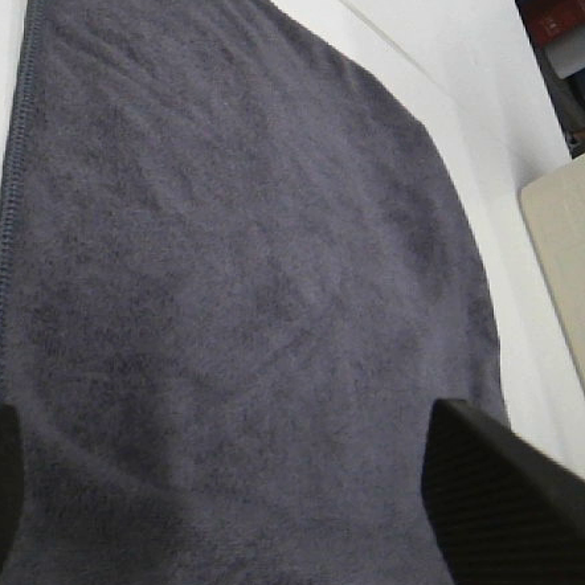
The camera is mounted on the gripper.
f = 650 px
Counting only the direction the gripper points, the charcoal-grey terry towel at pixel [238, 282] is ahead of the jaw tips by 6in.
